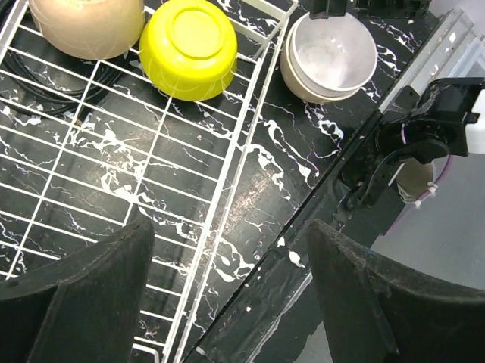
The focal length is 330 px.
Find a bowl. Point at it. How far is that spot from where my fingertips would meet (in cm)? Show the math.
Where the fingertips would meet: at (229, 223), depth ≈ 14.9 cm
Bowl: at (187, 41), depth ≈ 33.0 cm
Ahead = object depth - fingertip depth = 33.0 - 14.9 = 18.1 cm
Right of the fingertips ≈ -4.5 cm
Down from the fingertips ≈ -16.3 cm
Straight-line distance = sqrt(ahead^2 + right^2 + down^2) = sqrt(18.1^2 + (-4.5)^2 + (-16.3)^2) = 24.8 cm
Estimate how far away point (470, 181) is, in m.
0.542
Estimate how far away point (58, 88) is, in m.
0.378
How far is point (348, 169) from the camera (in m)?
0.471
